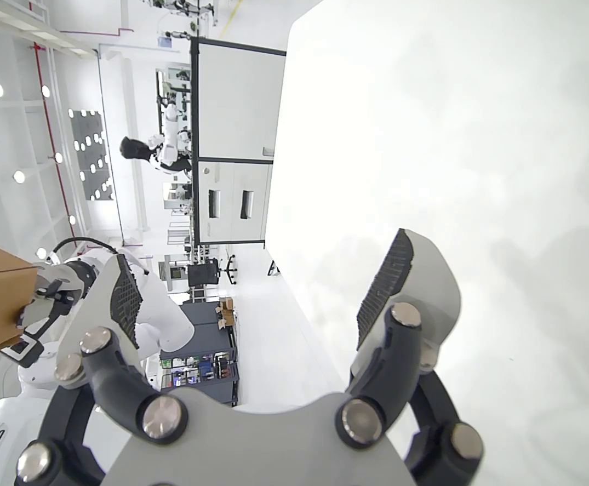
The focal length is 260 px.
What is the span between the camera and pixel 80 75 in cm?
493.7

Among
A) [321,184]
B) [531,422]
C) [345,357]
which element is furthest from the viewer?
[321,184]

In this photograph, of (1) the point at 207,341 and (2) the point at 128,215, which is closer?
(1) the point at 207,341

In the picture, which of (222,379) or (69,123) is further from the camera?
(69,123)

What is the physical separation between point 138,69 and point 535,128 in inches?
286.77

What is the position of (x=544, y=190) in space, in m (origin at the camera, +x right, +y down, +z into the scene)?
(0.174, -0.036, 0.188)

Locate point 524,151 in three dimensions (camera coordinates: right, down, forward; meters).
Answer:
(0.169, -0.067, 0.199)

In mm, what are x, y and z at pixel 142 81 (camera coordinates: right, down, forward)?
(-3395, -3596, 5397)

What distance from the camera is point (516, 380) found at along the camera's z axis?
8.14 inches

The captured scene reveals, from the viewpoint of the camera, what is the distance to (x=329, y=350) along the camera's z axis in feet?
1.599

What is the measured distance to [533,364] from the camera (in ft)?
0.642

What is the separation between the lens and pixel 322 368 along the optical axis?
201.0 centimetres

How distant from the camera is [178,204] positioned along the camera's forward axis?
603.2cm

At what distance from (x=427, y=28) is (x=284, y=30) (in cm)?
270.1

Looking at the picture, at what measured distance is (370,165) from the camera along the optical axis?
36.7 cm

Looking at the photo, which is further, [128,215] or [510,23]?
[128,215]

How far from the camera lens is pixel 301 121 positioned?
1.858 ft

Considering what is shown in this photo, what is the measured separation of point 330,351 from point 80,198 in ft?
23.537

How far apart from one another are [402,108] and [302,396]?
2.542 m

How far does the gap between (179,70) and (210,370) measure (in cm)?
625.3

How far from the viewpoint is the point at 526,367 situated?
0.201m

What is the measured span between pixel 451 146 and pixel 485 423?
9.73 inches

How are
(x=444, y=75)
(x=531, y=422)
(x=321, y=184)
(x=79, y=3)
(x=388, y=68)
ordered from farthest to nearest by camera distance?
(x=79, y=3)
(x=321, y=184)
(x=388, y=68)
(x=444, y=75)
(x=531, y=422)
